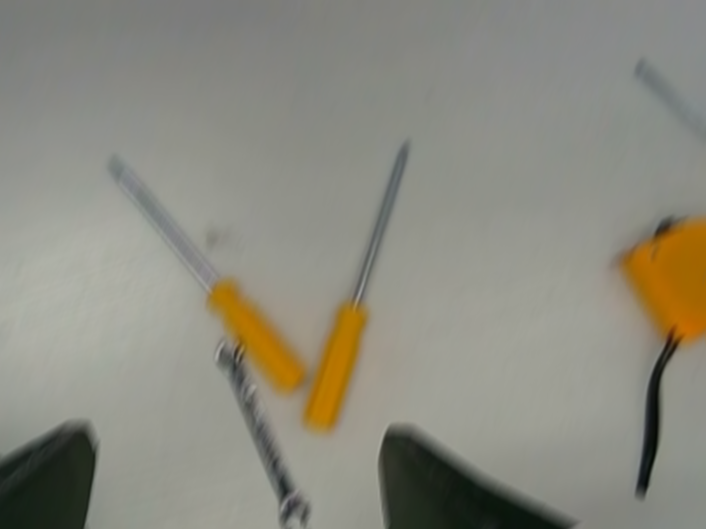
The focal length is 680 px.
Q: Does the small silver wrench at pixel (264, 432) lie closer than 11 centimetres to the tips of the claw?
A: no
